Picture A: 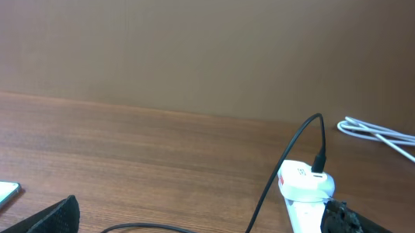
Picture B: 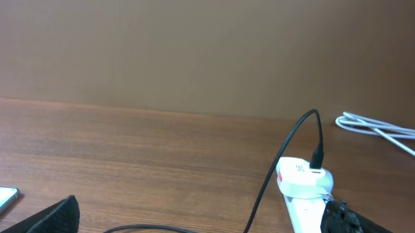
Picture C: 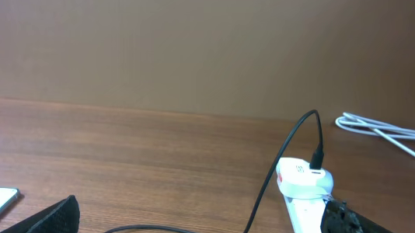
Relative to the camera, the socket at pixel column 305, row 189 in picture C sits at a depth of 33.9 centimeters.
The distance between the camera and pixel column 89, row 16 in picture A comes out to 56.2 centimeters.
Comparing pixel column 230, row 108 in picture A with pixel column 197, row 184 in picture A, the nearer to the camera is pixel column 197, row 184 in picture A.
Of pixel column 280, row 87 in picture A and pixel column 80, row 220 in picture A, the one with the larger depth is pixel column 280, row 87 in picture A.
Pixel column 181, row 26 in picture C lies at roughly 56.5 centimeters from the camera.
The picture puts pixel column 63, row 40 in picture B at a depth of 58.2 centimeters.
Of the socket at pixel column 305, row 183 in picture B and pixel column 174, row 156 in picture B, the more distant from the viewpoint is pixel column 174, row 156 in picture B.
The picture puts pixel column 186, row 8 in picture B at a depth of 54.7 centimeters.
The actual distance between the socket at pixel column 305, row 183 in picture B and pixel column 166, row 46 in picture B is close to 41.9 centimeters.
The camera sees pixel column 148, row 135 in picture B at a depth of 52.6 centimeters.
